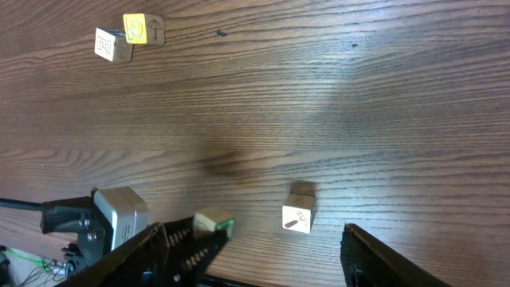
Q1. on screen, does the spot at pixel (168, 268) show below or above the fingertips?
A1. below

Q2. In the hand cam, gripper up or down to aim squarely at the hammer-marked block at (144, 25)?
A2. up

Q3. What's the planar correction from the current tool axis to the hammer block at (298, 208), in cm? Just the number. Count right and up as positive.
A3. 4.7, -10.4

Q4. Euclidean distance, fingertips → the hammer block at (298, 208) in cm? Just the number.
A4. 18.6

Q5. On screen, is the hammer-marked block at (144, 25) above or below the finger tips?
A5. above

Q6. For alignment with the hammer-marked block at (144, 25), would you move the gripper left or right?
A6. left

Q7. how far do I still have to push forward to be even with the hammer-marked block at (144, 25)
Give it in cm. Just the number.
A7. 22.6

